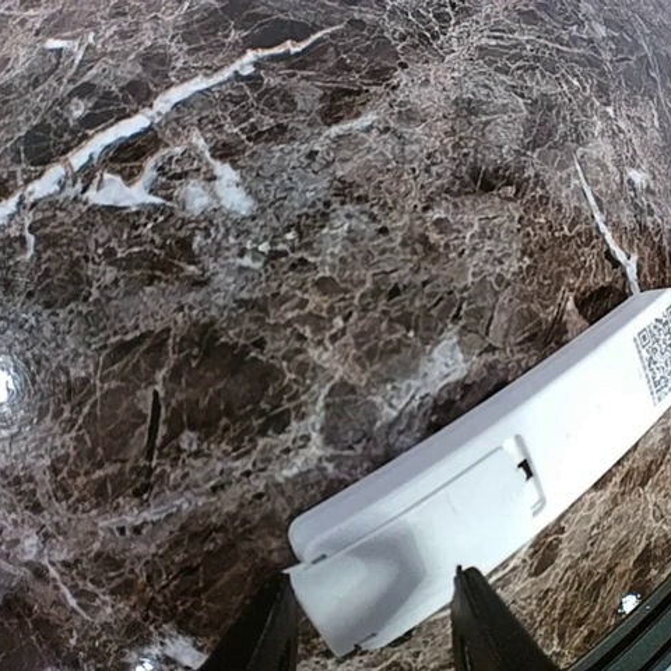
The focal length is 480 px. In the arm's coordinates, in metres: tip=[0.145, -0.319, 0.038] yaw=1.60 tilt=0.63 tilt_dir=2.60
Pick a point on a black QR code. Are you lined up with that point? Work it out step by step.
Black QR code: at (660, 343)
Where the gripper would land if lowered vertically: (365, 581)
Gap right in the image ~ 0.104 m
Gap up in the image ~ 0.055 m
Image right, in the arm's axes = (cos(yaw), sin(yaw)) = (cos(1.60), sin(1.60)) = (-0.029, 1.000)
Image up, in the arm's axes = (-sin(yaw), cos(yaw)) = (-1.000, -0.029)
Move = gap right * image right + gap up * image up = 0.104 * (-0.029, 1.000) + 0.055 * (-1.000, -0.029) = (-0.058, 0.102) m
Target = tip + move = (0.145, -0.319) + (-0.058, 0.102) = (0.087, -0.217) m
Length of the move = sqrt((-0.058)**2 + 0.102**2) = 0.117 m
Lined up (within 0.02 m)? 0.117 >= 0.02, so no
